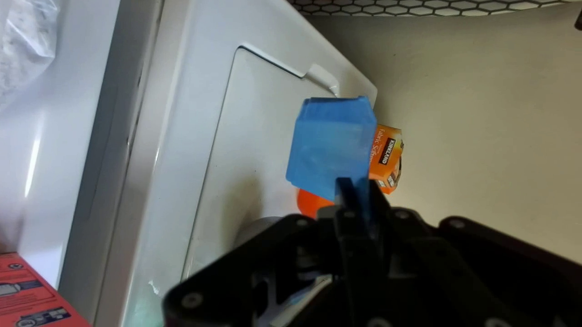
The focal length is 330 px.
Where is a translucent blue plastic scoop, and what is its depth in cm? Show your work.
Pixel: (334, 141)
Edge pixels: (322, 197), (340, 98)
Size in the image = sqrt((340 - 322)^2 + (197 - 98)^2) = 101 px
True size ≈ 5.4 cm
Depth = focal length * true size / size in the image = 330 * 5.4 / 101 = 17.6 cm
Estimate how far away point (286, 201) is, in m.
0.609
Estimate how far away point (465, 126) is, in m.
0.864
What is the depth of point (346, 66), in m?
0.685
